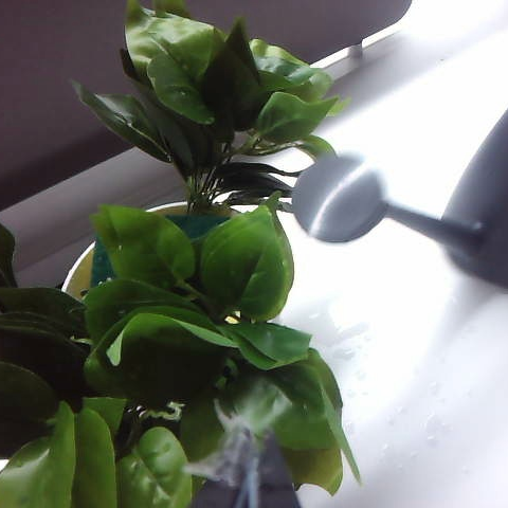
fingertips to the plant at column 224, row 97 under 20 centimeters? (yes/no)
no

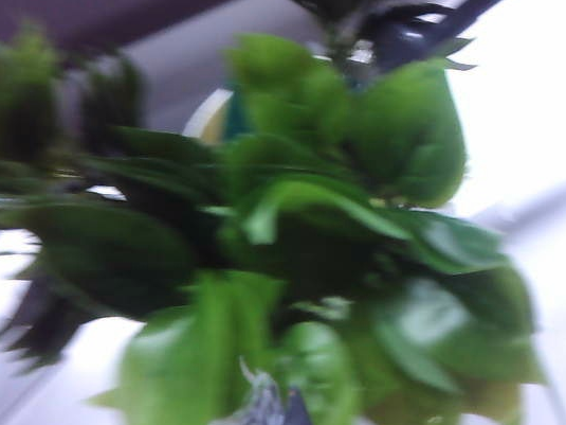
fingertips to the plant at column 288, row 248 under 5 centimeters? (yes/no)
no

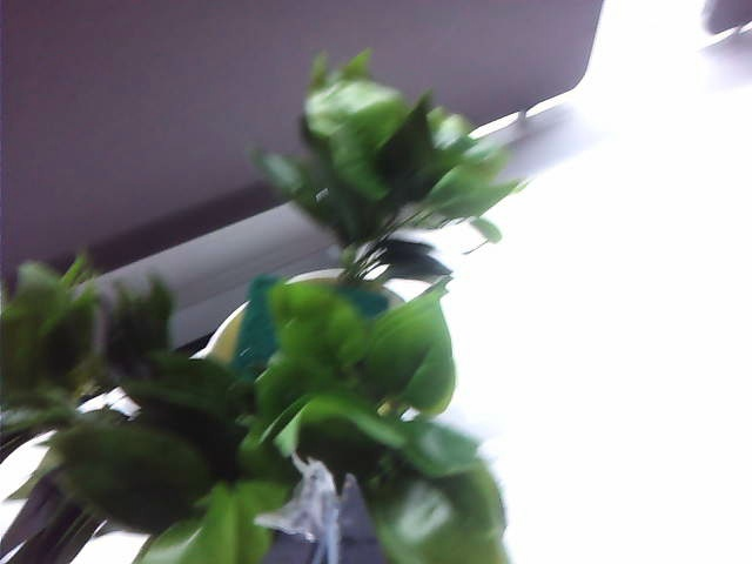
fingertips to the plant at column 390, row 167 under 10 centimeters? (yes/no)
no

